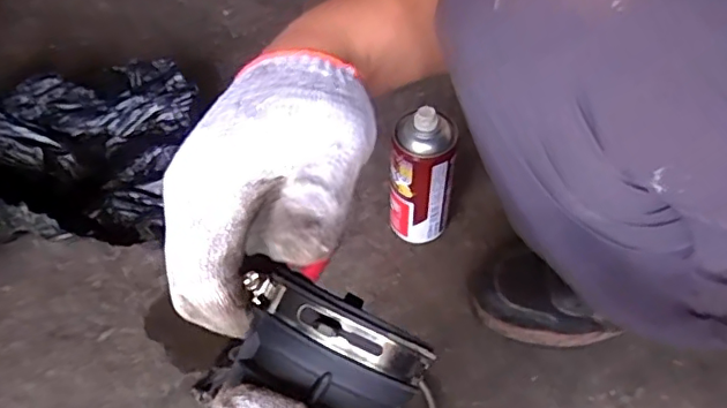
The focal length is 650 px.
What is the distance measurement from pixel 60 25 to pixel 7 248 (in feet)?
1.287

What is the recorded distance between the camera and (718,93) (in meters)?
0.261

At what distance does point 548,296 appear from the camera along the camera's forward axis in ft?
2.053

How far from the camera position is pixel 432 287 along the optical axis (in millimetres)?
698

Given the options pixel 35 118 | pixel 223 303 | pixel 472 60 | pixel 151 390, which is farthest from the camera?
pixel 35 118

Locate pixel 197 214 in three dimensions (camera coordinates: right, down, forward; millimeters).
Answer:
(-70, 5, 272)

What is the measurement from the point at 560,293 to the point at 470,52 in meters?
0.377

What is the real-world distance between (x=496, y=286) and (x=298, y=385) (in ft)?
1.436

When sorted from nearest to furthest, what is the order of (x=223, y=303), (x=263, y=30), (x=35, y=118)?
(x=223, y=303) < (x=35, y=118) < (x=263, y=30)

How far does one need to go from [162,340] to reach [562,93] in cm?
51.5

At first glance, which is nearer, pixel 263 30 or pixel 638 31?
pixel 638 31

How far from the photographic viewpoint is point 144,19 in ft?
3.178

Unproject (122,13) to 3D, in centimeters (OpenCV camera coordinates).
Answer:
(-36.8, -29.2, 98.7)

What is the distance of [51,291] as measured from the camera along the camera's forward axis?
70.0 centimetres

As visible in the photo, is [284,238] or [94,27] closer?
[284,238]

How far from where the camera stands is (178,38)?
940 mm

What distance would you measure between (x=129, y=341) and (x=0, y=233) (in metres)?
0.189

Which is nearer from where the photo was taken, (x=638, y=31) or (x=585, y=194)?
(x=638, y=31)

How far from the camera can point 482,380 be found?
2.080 feet

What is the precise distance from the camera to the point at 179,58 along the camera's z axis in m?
0.908

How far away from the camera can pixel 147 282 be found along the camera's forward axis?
0.701 meters

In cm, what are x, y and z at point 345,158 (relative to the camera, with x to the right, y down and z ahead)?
(-0.8, -1.9, 27.5)

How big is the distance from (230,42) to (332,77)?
2.218 ft
